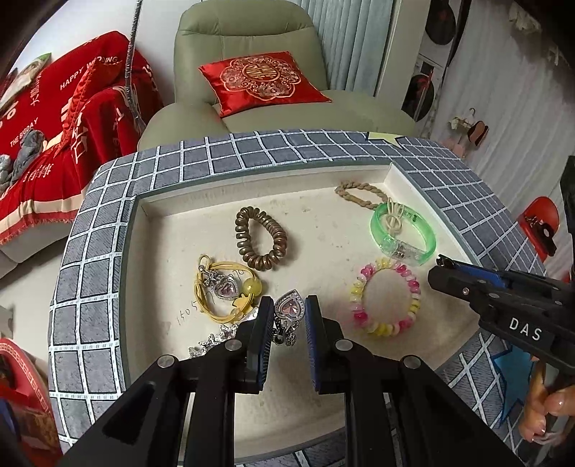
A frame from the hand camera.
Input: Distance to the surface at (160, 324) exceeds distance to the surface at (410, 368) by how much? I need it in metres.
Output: 0.072m
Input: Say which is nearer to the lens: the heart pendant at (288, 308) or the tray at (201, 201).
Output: the heart pendant
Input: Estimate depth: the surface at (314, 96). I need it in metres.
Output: 0.697m
